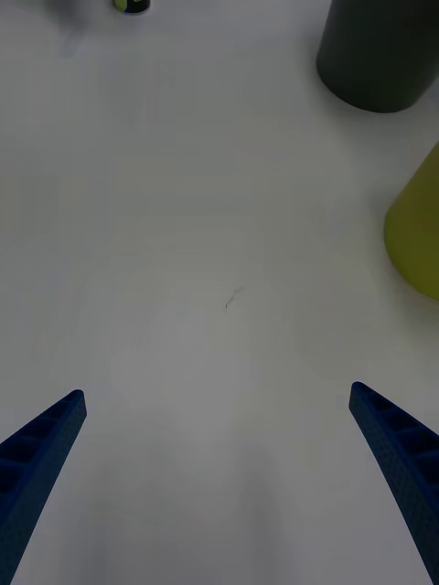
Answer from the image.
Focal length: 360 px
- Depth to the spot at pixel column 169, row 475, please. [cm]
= 29.3
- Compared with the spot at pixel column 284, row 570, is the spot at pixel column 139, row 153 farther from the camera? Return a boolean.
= True
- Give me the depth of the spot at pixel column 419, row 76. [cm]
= 44.8
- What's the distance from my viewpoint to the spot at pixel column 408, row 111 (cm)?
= 50.5
